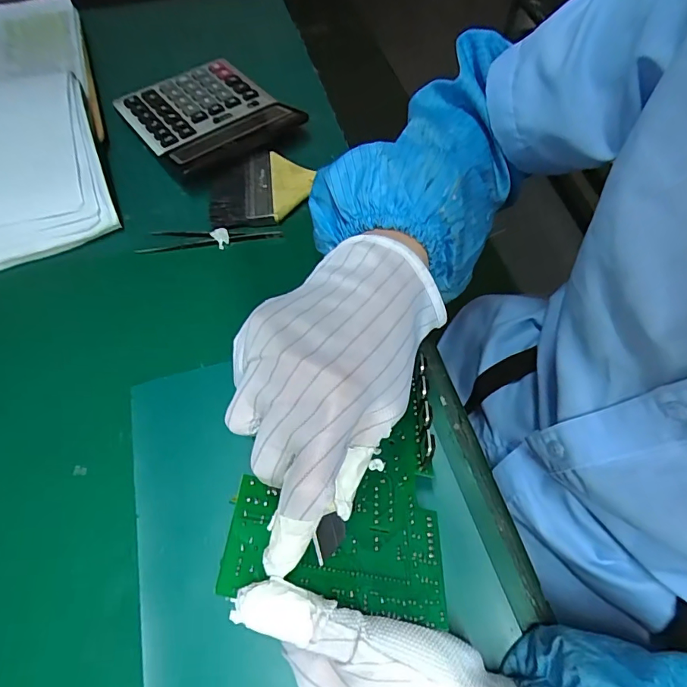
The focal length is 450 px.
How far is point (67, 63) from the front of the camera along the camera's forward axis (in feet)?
1.80

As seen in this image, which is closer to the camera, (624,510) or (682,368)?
(682,368)

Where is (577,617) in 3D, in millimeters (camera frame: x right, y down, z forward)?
(195, 228, 377)

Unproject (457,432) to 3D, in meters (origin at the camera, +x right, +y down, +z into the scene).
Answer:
(0.085, 0.066, 0.336)

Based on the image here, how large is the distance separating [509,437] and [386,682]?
0.23 meters

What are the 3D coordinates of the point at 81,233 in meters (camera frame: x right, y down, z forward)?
(-0.241, -0.101, 0.416)

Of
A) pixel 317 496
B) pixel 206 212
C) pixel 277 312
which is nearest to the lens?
pixel 317 496

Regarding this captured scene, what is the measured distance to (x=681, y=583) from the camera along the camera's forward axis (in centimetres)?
29.7

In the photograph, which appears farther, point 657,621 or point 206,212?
point 206,212

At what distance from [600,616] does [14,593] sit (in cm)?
44.0

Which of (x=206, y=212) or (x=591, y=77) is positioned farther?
(x=206, y=212)

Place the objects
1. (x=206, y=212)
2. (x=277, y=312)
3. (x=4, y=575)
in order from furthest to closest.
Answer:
1. (x=206, y=212)
2. (x=4, y=575)
3. (x=277, y=312)

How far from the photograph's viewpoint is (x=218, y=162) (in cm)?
44.9

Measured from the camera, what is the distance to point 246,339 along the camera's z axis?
23.0 centimetres

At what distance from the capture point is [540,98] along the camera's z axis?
275mm

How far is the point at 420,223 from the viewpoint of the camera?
26.0 cm

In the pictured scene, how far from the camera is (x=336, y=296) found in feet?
0.78

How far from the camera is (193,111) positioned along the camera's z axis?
491mm

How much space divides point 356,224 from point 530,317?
0.746ft

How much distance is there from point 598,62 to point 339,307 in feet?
0.65

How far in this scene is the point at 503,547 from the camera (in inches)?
11.81

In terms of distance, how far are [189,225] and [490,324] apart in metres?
0.31

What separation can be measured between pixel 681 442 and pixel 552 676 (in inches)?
5.42
